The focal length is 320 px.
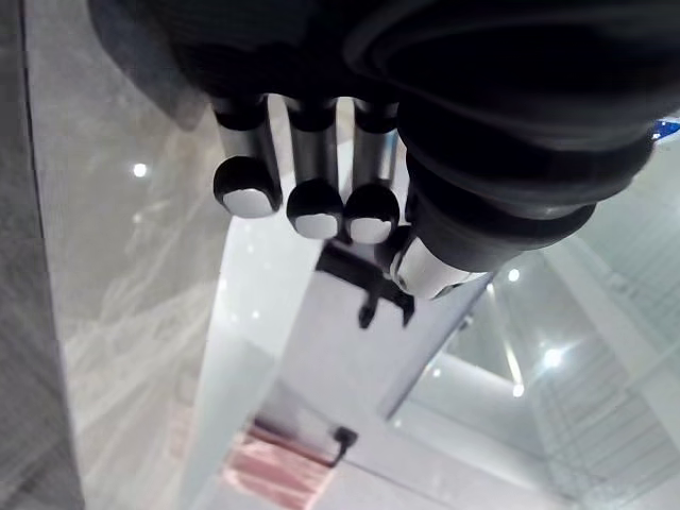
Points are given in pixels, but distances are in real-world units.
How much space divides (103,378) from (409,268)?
0.328 feet

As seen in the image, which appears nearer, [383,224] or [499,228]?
[499,228]

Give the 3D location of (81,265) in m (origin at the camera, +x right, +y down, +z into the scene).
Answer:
(-0.059, 0.000, 0.070)

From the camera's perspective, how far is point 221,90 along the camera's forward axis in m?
0.078

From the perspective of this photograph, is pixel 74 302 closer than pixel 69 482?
Yes

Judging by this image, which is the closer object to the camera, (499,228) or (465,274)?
(499,228)

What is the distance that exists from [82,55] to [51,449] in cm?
11.1

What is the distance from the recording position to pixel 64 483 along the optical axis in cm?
10.6

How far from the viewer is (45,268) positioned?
0.062 m

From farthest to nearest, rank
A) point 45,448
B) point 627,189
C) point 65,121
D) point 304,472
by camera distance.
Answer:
point 304,472
point 627,189
point 45,448
point 65,121

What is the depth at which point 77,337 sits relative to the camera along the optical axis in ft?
0.256

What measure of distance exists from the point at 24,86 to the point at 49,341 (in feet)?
0.183

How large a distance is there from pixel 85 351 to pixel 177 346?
0.054 meters

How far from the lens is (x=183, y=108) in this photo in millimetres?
73

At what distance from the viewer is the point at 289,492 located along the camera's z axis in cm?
88.1

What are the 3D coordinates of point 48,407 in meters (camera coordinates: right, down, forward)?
(-0.082, 0.039, 0.085)

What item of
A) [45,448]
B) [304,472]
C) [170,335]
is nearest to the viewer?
[45,448]

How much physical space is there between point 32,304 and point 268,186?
0.061 metres

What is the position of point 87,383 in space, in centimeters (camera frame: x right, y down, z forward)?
(-7.5, 3.4, 9.0)

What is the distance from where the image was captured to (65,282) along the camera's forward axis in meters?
0.068

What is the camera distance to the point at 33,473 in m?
0.101

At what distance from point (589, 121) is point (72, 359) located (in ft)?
0.379

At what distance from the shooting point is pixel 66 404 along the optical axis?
8.5 cm
